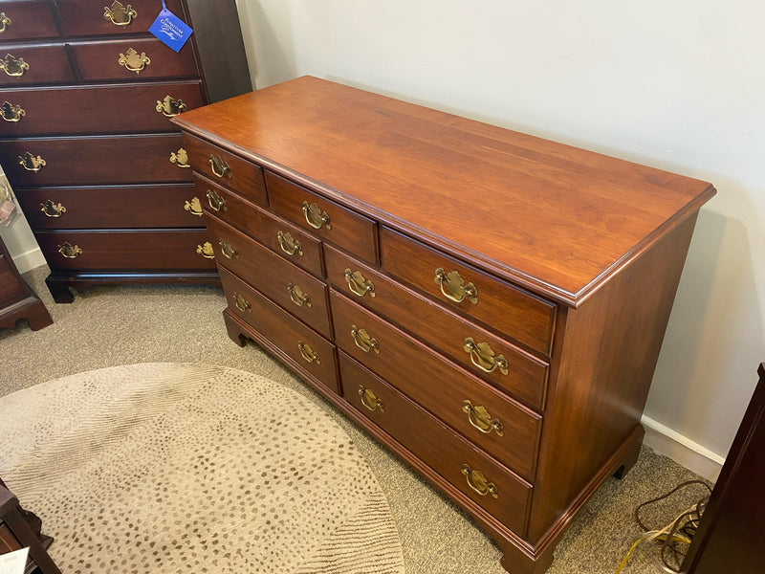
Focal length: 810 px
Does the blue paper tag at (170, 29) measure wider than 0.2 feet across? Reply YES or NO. YES
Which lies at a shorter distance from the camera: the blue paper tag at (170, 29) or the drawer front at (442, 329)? drawer front
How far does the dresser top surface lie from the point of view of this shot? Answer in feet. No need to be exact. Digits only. 6
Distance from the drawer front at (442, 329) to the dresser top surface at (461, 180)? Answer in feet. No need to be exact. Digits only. 1
